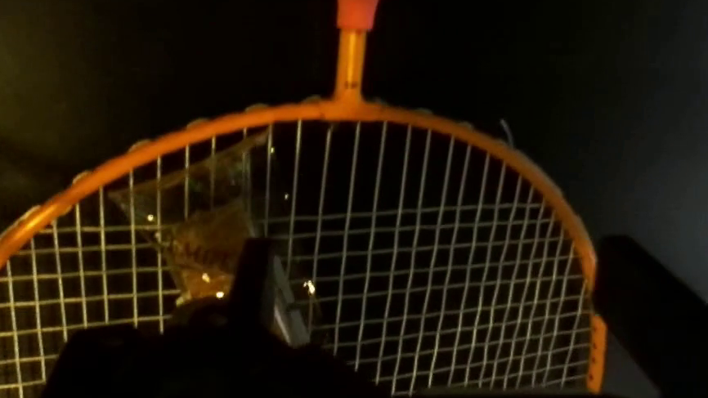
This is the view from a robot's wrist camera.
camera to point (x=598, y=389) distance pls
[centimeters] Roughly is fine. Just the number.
30

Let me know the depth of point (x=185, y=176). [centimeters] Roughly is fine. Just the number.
19

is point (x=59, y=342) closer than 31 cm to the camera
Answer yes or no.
Yes

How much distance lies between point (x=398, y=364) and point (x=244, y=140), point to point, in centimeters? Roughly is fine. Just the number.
12

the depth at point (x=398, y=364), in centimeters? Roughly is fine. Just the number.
25

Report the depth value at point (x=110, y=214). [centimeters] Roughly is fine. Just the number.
19

